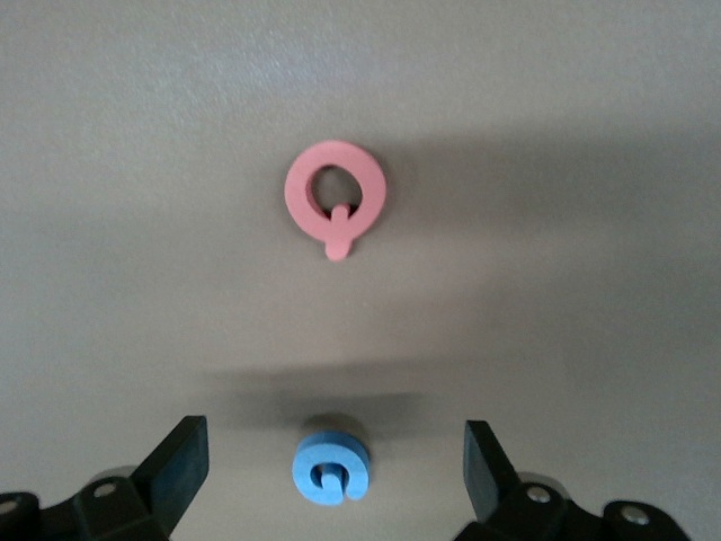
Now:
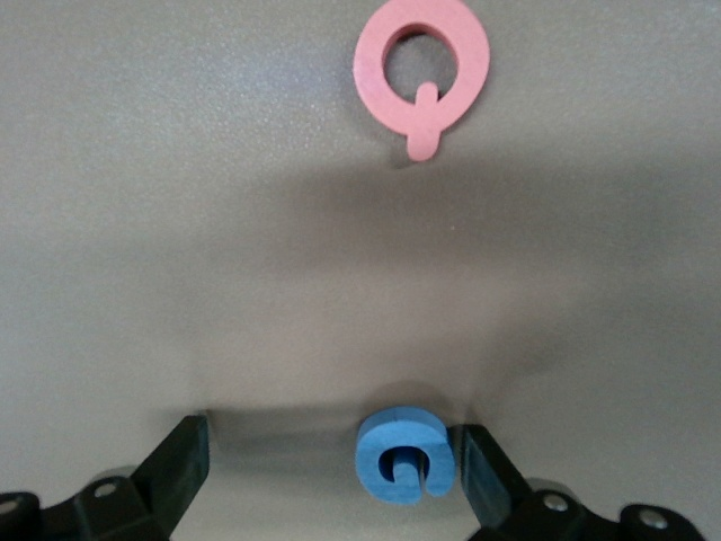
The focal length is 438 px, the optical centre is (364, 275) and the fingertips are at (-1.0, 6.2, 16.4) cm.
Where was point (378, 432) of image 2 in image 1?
[309, 451]
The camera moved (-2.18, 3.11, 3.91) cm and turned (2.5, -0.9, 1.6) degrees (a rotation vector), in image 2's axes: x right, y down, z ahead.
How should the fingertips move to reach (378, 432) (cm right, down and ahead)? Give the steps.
Same point in image 1: (309, 451)
Lens distortion: small
Corrected for the turn = (309, 451) rotated by (-2.5, 0.9, -1.6) degrees = (320, 475)
Shift in x = 320 - 378 = -58 px
Pixels from centre = 320 - 364 = -44 px
Depth = (focal length * move right - pixels from centre * move ahead) / shift = (438 * (-2.18) - (-44) * 3.91) / (-58) = (-954.84 - (-172.04)) / (-58) = -782.8 / (-58) = 13.5 cm
Right of the camera = (x - centre x) * depth / focal length = (378 - 364) * 13.5 / 438 = 0.4 cm
Down from the camera = (y - centre y) * depth / focal length = (432 - 275) * 13.5 / 438 = 4.8 cm
From the fingertips = (right, down, depth) - fingertips = (0.4, 4.8, 13.5) - (-1.0, 6.2, 16.4) = (1.4, -1.4, -2.9) cm
Would closing now pinch that exact spot? maybe
